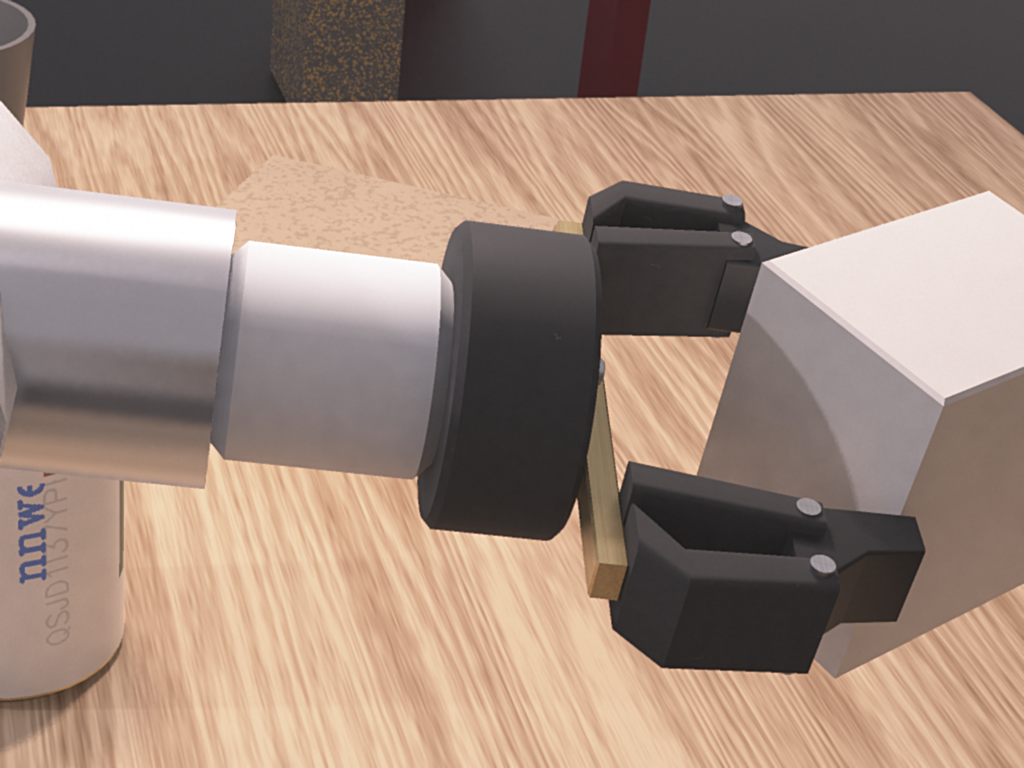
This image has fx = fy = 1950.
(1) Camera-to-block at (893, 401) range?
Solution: approximately 353mm
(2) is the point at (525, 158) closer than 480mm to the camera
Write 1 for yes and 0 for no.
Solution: 0
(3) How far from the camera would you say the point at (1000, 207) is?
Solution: approximately 402mm
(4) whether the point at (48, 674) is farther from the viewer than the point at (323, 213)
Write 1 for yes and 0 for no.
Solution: 0
